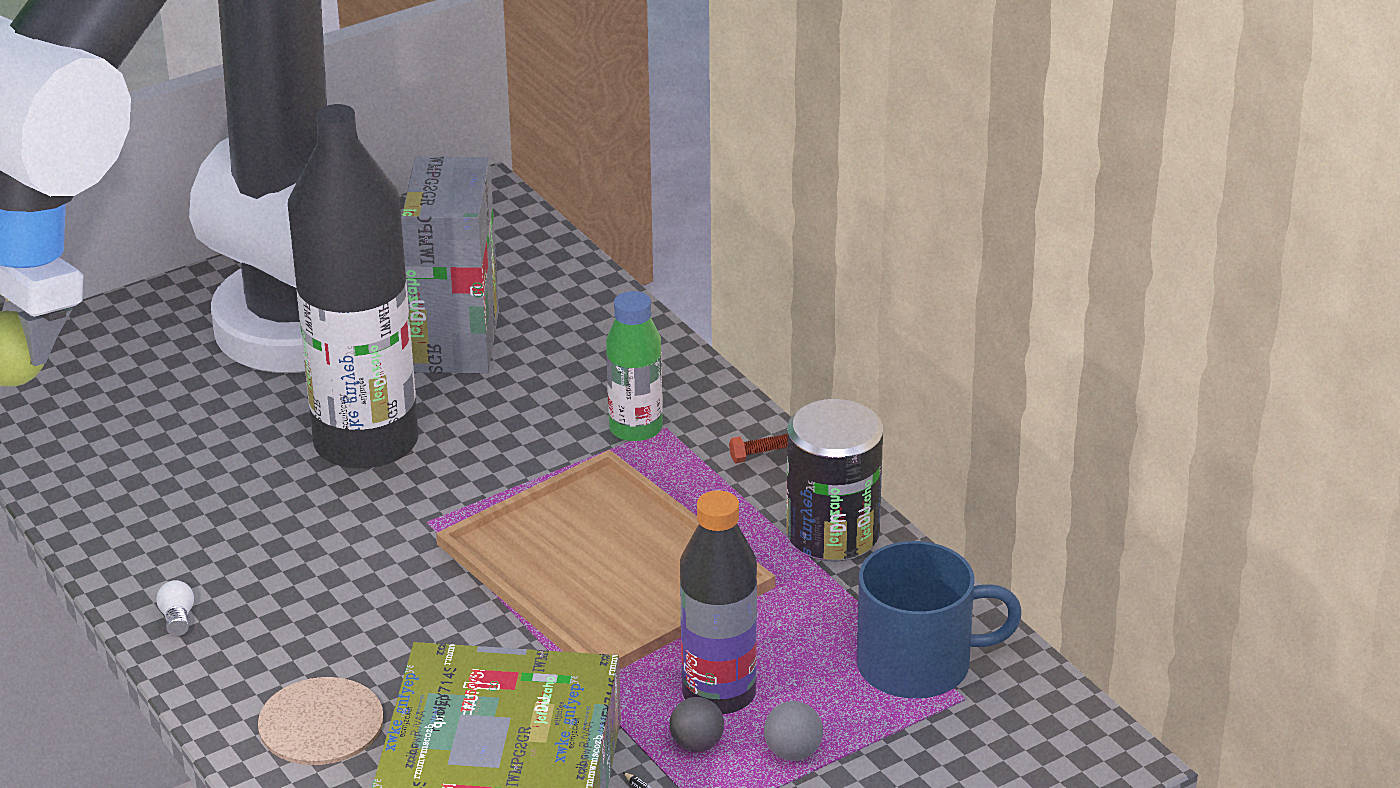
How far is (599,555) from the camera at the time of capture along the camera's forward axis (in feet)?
7.603

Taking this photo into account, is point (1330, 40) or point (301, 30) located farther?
point (301, 30)

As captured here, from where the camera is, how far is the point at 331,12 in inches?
130.46

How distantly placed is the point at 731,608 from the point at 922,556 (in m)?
0.176

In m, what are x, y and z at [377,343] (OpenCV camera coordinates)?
(-0.258, -0.040, 2.354)

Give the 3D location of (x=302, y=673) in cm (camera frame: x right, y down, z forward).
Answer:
(-29.9, 21.0, 221.4)

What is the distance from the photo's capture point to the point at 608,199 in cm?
361.2

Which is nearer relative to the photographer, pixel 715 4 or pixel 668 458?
pixel 668 458

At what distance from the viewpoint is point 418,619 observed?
7.427ft

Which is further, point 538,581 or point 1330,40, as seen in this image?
point 538,581

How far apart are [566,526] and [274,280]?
363 mm

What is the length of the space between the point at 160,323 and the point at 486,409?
32.4 centimetres

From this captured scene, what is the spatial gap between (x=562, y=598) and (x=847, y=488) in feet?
0.775

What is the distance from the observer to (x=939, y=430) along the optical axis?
2773mm

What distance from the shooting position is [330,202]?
89.84 inches

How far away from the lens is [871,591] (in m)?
2.208

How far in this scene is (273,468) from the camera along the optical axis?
2.422 metres
